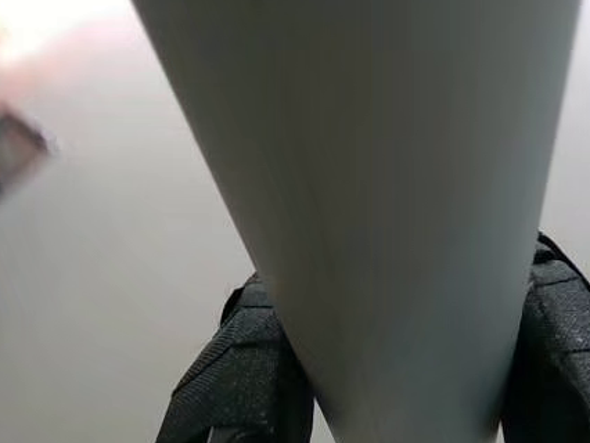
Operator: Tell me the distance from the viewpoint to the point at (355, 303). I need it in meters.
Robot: Roughly 0.056 m.
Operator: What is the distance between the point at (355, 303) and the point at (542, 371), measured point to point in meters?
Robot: Roughly 0.027 m.
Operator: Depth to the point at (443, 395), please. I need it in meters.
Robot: Roughly 0.065 m.
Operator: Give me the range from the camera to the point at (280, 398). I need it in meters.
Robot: Roughly 0.065 m.
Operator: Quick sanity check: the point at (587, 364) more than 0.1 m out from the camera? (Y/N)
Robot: N.
